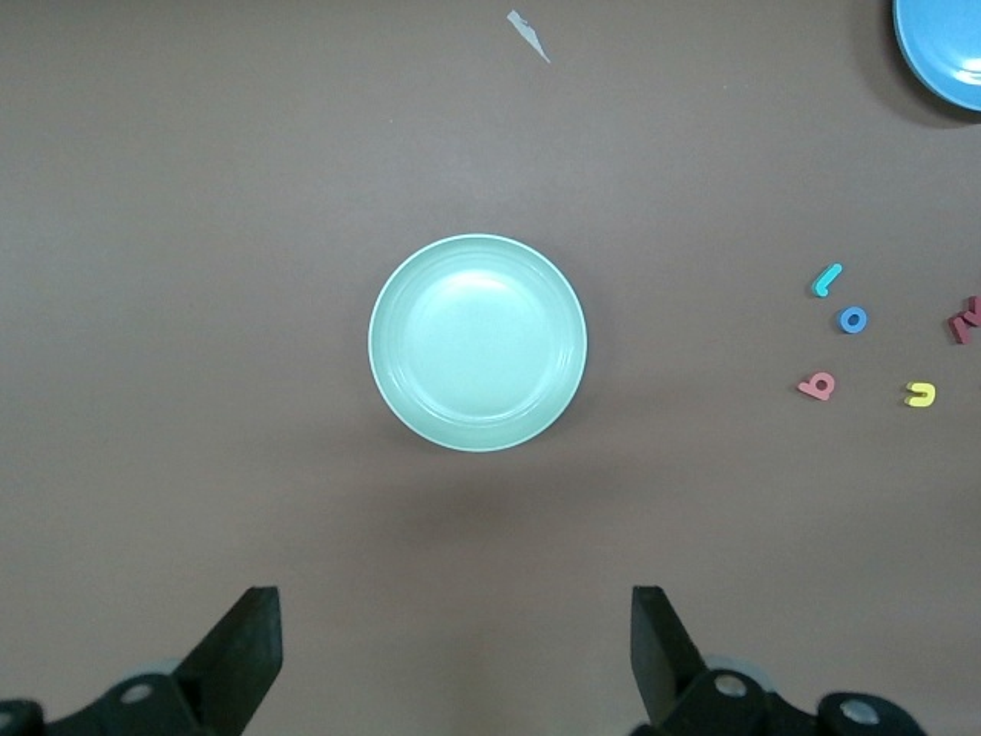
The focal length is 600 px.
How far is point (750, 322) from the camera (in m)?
0.564
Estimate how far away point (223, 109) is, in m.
0.528
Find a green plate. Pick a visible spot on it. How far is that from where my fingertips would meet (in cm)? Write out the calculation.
Where the fingertips would meet: pixel (458, 599), depth ≈ 16.4 cm
Green plate: pixel (479, 325), depth ≈ 55.7 cm
Forward = object depth - fingertip depth = 55.7 - 16.4 = 39.3 cm
Right of the fingertips ≈ -0.5 cm
Down from the fingertips ≈ -10.8 cm
Straight-line distance = √(forward² + right² + down²) = √(39.3² + (-0.5)² + (-10.8)²) = 40.8 cm
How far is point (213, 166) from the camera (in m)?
0.536
